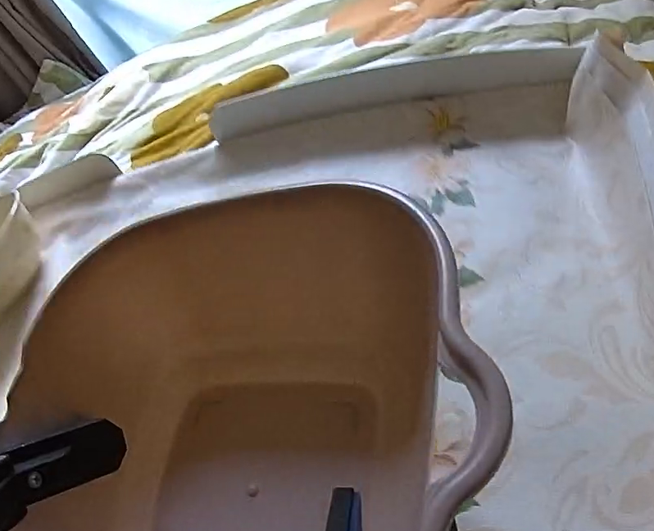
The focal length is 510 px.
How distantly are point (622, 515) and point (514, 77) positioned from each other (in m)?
0.238

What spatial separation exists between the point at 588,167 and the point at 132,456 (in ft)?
0.791

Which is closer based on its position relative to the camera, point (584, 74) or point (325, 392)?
point (325, 392)

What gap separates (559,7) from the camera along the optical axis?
0.718 meters

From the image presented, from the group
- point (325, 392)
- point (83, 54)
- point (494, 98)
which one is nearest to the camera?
point (325, 392)

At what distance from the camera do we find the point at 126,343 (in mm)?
176

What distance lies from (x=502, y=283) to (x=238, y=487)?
134 millimetres

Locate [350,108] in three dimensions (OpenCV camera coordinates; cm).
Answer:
(1.3, -10.1, 31.2)

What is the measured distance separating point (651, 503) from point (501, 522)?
0.174 ft

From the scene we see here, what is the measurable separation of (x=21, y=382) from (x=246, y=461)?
8.3 centimetres

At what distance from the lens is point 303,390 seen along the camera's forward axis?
165 millimetres

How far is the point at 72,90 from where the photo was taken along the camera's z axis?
149.6 cm

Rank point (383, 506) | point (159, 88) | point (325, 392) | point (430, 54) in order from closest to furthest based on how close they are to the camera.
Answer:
point (383, 506) < point (325, 392) < point (430, 54) < point (159, 88)

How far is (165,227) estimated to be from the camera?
156mm

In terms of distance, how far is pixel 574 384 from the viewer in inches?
6.46

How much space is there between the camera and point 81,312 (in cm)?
16.5

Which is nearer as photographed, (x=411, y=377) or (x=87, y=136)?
(x=411, y=377)

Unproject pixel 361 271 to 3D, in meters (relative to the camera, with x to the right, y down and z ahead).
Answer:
(0.010, 0.002, 0.144)

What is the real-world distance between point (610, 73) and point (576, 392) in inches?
6.02

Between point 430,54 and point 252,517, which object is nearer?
point 252,517

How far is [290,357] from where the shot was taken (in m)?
0.170

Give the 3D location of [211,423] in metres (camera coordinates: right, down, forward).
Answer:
(-0.043, 0.056, 0.174)

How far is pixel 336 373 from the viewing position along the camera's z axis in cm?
16.2
